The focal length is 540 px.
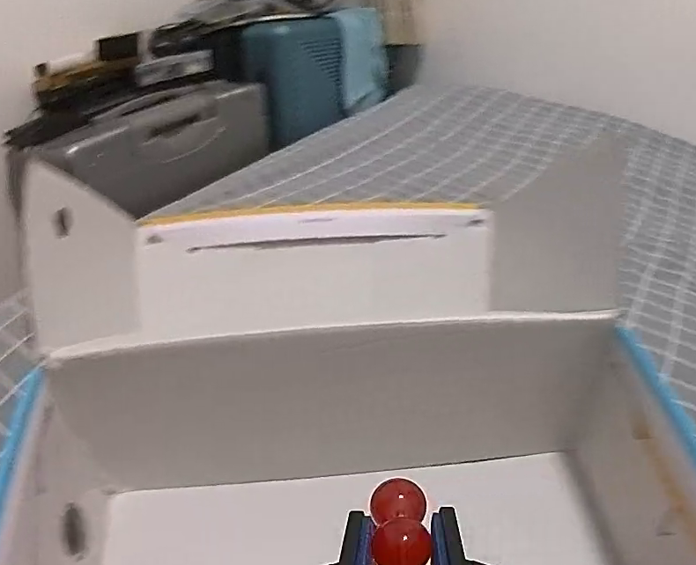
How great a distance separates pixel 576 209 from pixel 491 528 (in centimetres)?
22.4

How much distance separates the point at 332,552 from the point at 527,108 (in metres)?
1.097

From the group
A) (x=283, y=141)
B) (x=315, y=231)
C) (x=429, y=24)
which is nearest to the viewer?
(x=315, y=231)

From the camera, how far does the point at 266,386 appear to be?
289 mm

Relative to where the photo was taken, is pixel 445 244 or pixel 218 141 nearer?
pixel 445 244

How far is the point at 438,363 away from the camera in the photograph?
0.294 metres

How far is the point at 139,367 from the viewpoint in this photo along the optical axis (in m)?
0.273

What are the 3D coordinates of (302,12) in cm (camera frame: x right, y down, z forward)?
(-10.8, -59.4, 107.6)

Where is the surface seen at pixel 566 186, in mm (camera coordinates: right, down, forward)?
(155, -76, 370)

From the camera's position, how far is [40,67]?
30.06 inches

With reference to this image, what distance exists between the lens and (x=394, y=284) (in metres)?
0.511

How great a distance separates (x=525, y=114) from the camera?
111.2cm

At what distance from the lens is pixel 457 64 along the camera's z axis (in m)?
1.293

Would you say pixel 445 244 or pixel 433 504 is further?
pixel 445 244

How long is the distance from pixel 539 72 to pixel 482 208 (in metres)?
0.848

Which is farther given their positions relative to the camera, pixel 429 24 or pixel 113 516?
pixel 429 24

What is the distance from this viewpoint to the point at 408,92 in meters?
1.241

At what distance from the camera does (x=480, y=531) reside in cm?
29.7

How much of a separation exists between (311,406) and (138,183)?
63.9cm

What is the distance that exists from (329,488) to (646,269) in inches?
20.78

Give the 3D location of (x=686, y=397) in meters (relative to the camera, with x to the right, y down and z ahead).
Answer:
(0.303, 0.090, 0.409)

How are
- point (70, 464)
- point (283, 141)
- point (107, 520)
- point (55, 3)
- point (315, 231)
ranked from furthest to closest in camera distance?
point (283, 141) → point (55, 3) → point (315, 231) → point (107, 520) → point (70, 464)

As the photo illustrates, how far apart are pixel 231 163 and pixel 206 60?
0.209 metres
